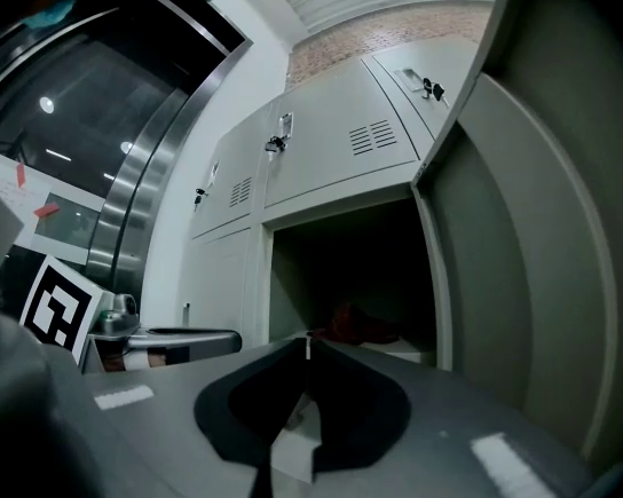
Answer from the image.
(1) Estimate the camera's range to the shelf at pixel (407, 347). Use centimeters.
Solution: About 20.9 centimeters
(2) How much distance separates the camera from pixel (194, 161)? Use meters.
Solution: About 0.527 meters
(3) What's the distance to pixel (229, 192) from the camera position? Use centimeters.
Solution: About 39.6 centimeters
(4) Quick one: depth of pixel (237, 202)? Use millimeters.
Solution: About 365 millimeters
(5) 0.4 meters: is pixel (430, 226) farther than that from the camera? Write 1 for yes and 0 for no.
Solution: 0
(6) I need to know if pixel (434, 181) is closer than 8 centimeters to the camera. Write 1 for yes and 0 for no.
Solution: 0
